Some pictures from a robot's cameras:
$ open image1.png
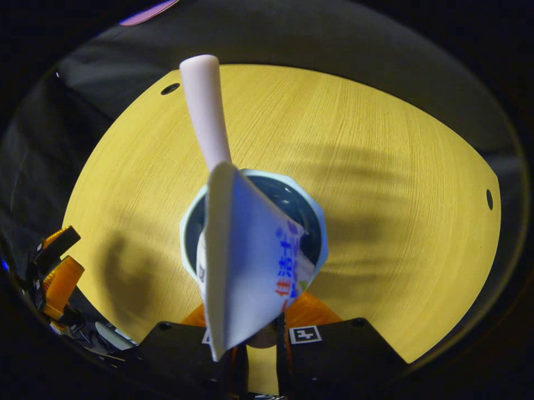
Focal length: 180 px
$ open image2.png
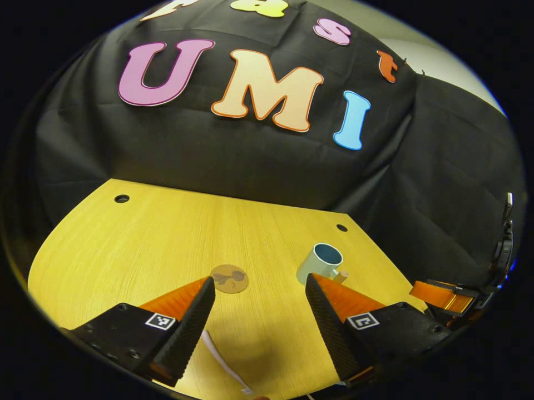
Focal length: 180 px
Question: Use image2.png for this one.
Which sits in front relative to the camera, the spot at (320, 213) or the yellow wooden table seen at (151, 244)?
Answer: yellow wooden table seen at (151, 244)

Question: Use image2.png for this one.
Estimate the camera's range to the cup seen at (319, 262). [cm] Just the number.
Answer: 33.0

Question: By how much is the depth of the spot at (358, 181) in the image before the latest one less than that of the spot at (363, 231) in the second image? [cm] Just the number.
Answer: 51.7

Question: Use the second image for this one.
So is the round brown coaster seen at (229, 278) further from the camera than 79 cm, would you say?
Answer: nope

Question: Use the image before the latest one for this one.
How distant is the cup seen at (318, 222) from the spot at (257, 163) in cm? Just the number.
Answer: 14.1

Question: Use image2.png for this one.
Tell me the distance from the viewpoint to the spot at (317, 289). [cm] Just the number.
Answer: 11.3

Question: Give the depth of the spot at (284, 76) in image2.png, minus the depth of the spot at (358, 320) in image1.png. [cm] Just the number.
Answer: 41.0

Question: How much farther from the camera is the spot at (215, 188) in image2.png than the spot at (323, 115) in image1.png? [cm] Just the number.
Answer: 42.8

